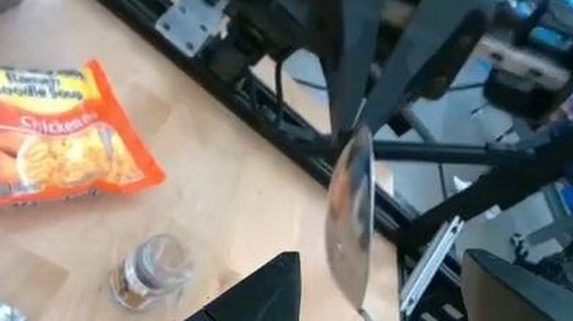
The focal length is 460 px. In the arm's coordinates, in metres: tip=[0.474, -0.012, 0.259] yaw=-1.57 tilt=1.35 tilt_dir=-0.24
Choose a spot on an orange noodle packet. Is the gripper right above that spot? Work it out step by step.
Orange noodle packet: at (24, 132)
Where the gripper would land: below the image
Error right in the image ~ -0.096 m
Error up in the image ~ 0.181 m
Image right, in the arm's axes = (cos(yaw), sin(yaw)) = (cos(-1.57), sin(-1.57)) = (0.001, -1.000)
Image up, in the arm's axes = (-sin(yaw), cos(yaw)) = (1.000, 0.001)
Move = error right * image right + error up * image up = -0.096 * (0.001, -1.000) + 0.181 * (1.000, 0.001) = (0.181, 0.096) m
Target = tip + move = (0.474, -0.012) + (0.181, 0.096) = (0.655, 0.084) m
Distance to move = sqrt(0.181**2 + 0.096**2) = 0.205 m
Lined up (within 0.02 m)? 0.205 >= 0.02, so no
